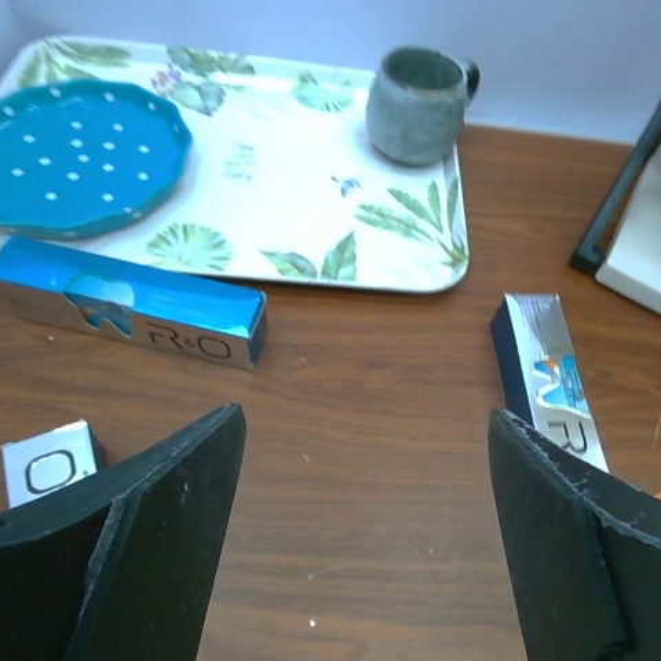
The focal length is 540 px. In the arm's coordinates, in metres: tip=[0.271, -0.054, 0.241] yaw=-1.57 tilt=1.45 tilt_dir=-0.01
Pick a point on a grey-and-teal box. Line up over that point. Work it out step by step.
Grey-and-teal box: at (57, 285)
Going straight down, the gripper lands at: (331, 579)
Error right in the image: about -0.201 m
Error up in the image: about 0.173 m
Image right, in the arm's axes = (cos(yaw), sin(yaw)) = (cos(-1.57), sin(-1.57)) = (0.001, -1.000)
Image up, in the arm's axes = (-sin(yaw), cos(yaw)) = (1.000, 0.001)
Move = error right * image right + error up * image up = -0.201 * (0.001, -1.000) + 0.173 * (1.000, 0.001) = (0.173, 0.201) m
Goal = tip + move = (0.271, -0.054) + (0.173, 0.201) = (0.444, 0.147) m
Distance to move = sqrt(0.173^2 + 0.201^2) = 0.265 m
Lined up before moving (within 0.02 m)? 0.265 >= 0.02, so no
